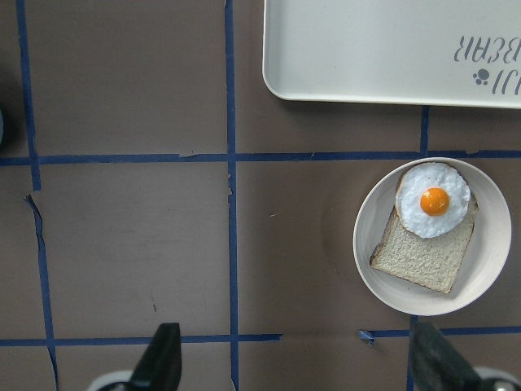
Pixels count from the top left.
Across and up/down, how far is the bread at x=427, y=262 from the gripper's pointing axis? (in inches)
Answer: It's 7.5 inches to the right and 2.3 inches down in the gripper's frame.
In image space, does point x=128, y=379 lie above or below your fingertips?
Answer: In the shot, point x=128, y=379 is below the fingertips.
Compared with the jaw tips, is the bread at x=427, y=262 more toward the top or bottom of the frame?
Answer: The bread at x=427, y=262 is nearer the top of the frame than the jaw tips.
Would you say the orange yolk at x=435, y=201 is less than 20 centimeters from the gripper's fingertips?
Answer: No.
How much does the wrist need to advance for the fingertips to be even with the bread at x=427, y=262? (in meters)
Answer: Something like 0.308 meters.
